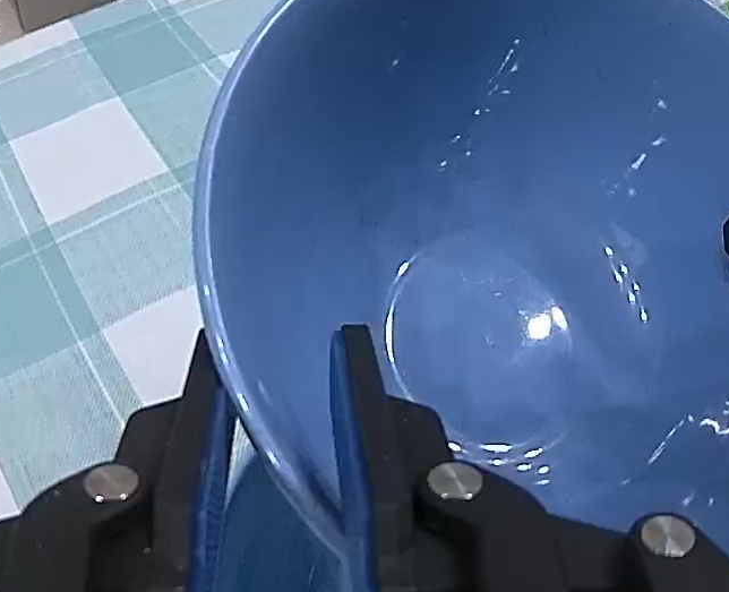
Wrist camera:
further back: point 126,174 or point 419,224: point 126,174
point 573,540 depth value: 8.2 cm
depth offset point 32,297 relative to point 408,335: 14.0 cm
point 582,370 z distance from camera: 19.6 cm
depth to point 186,97: 41.2 cm
real distance point 32,297 to point 573,540: 31.4 cm
